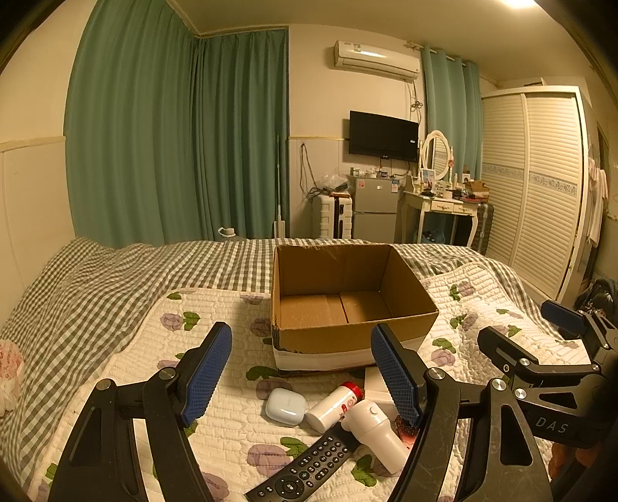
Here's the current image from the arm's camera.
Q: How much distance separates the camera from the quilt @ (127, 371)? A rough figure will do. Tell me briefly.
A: The quilt @ (127, 371) is at a depth of 22 cm.
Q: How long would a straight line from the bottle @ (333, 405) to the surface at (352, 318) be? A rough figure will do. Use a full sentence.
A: The estimated distance from the surface at (352, 318) to the bottle @ (333, 405) is 18 cm.
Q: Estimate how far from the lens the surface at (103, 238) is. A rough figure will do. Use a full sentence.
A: The surface at (103, 238) lies at roughly 91 cm from the camera.
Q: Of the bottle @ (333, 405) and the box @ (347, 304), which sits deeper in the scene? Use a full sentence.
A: Checking the bottle @ (333, 405) against the box @ (347, 304), the farther from the camera turns out to be the box.
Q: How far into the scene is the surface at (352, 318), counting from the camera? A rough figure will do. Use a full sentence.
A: The picture puts the surface at (352, 318) at a depth of 41 cm.
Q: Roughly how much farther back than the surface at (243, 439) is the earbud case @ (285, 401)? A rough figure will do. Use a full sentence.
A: Seen from the camera, the earbud case @ (285, 401) lies further off than the surface at (243, 439) by about 5 cm.
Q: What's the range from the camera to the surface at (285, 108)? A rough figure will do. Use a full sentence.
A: Looking through the camera, the surface at (285, 108) is about 187 cm away.
